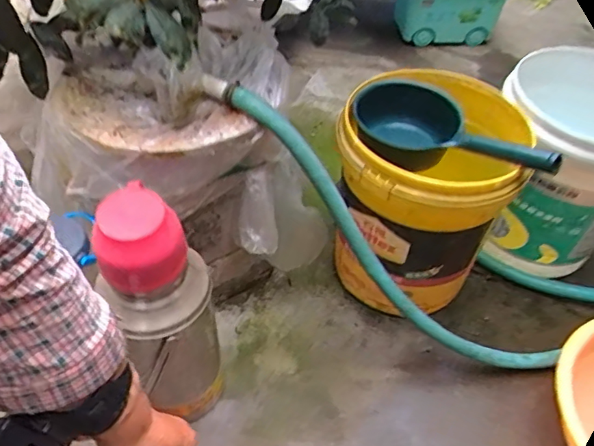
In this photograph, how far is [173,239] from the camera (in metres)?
0.638

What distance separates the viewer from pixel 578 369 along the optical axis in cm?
93.2

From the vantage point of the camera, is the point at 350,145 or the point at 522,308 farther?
the point at 522,308

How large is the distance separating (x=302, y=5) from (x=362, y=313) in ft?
3.364

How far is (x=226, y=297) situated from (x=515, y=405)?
58.2 centimetres

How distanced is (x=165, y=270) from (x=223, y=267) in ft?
1.192

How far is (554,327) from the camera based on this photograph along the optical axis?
1048 millimetres

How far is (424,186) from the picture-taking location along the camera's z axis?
76.6 cm

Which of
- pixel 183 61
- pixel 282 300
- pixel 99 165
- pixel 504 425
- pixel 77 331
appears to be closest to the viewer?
pixel 77 331

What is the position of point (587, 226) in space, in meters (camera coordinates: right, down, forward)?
(0.553, 0.007, 0.984)

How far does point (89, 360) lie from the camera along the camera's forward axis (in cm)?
34.6

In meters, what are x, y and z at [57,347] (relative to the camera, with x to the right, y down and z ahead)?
(-0.151, 0.079, 0.325)

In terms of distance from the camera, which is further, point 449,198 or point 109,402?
point 449,198

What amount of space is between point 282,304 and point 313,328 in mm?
82

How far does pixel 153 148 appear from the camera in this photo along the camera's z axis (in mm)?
691

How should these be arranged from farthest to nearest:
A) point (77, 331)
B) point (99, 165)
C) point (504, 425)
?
point (504, 425) > point (99, 165) > point (77, 331)

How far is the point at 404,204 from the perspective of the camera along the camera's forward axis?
2.639 ft

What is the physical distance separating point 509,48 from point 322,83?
0.714 m

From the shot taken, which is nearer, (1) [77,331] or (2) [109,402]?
(1) [77,331]

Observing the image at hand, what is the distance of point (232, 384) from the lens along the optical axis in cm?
95.0

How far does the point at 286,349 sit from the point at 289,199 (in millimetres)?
304

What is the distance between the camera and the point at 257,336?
1007 millimetres

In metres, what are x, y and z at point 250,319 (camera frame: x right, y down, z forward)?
(-0.095, 0.194, 1.041)
